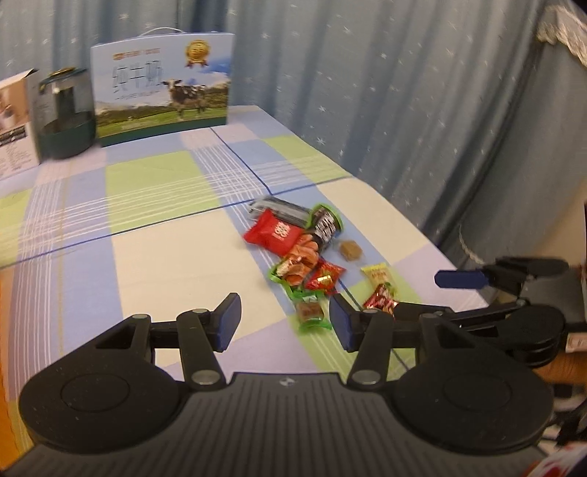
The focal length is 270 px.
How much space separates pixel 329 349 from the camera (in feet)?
0.75

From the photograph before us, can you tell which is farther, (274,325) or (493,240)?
(493,240)

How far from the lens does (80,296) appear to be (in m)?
0.21

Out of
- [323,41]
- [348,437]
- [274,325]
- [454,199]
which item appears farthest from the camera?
[454,199]

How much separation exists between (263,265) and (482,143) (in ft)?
3.83

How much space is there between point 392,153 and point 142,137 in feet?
2.98

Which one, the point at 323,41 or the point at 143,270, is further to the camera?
the point at 323,41

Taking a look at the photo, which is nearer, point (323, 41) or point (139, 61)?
point (139, 61)

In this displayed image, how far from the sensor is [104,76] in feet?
1.14

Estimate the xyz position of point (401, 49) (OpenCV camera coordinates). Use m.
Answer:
(0.383, -0.611, 0.708)

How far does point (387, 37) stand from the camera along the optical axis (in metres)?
0.67

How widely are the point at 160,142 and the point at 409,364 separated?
521 millimetres

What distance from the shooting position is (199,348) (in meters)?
0.07

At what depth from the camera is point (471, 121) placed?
79.1cm

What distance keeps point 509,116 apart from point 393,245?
107.7 cm

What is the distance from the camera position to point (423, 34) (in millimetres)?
655

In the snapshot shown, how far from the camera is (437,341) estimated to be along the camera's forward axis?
72mm

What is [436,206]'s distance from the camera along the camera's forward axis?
114.6 centimetres

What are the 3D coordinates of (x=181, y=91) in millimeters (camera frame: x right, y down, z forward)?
(-204, -273, 452)

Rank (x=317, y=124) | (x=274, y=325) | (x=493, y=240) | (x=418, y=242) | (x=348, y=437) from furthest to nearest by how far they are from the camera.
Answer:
(x=493, y=240) > (x=317, y=124) > (x=418, y=242) > (x=274, y=325) > (x=348, y=437)

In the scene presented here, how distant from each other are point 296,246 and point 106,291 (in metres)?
0.20

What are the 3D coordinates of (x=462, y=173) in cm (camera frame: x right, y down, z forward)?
(80.8, -26.7, 105.0)

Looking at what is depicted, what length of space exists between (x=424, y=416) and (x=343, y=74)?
2.795 ft
